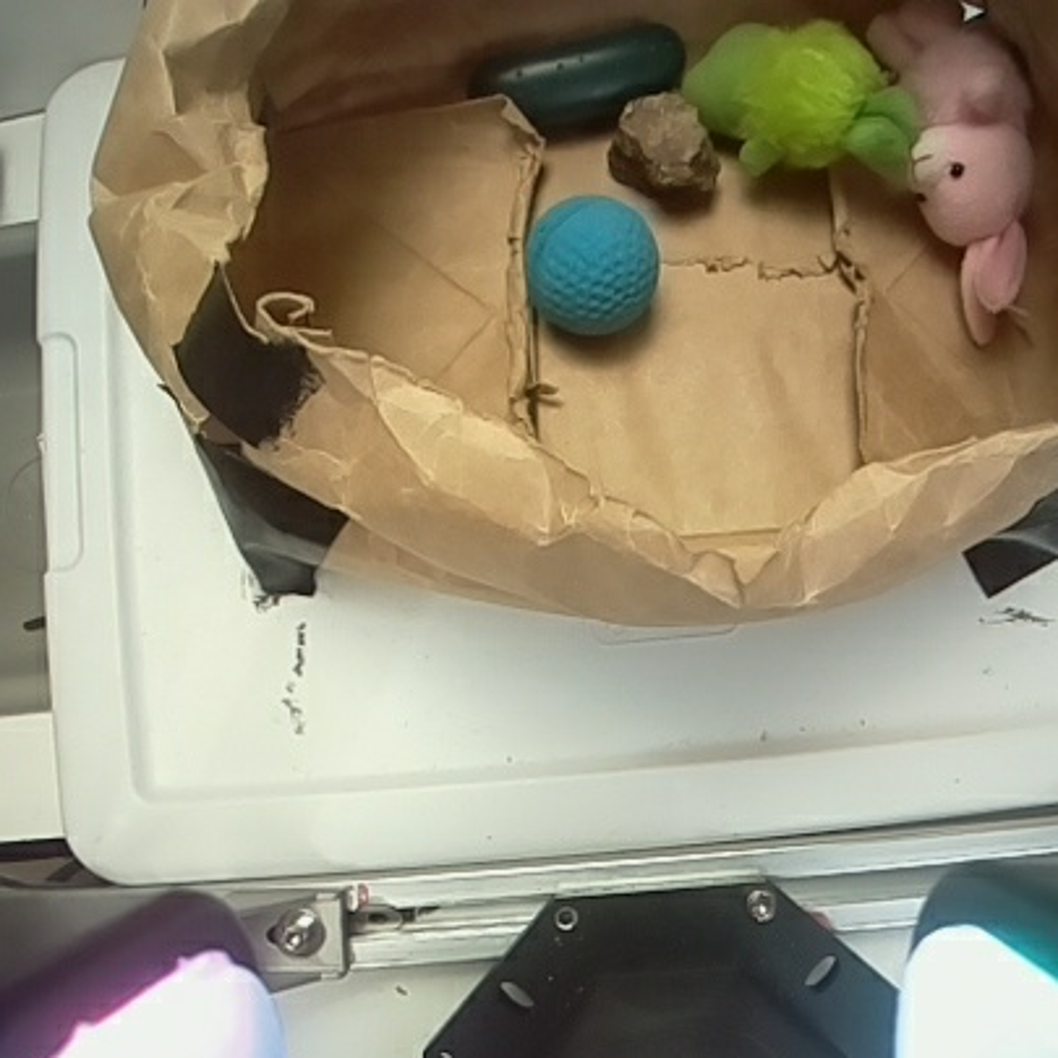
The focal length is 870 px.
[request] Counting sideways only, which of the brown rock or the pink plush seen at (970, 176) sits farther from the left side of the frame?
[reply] the pink plush
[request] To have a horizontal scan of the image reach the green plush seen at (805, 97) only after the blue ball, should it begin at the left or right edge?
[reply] left
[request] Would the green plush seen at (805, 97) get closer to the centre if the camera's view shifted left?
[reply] no
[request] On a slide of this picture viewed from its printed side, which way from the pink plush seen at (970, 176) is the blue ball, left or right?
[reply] left
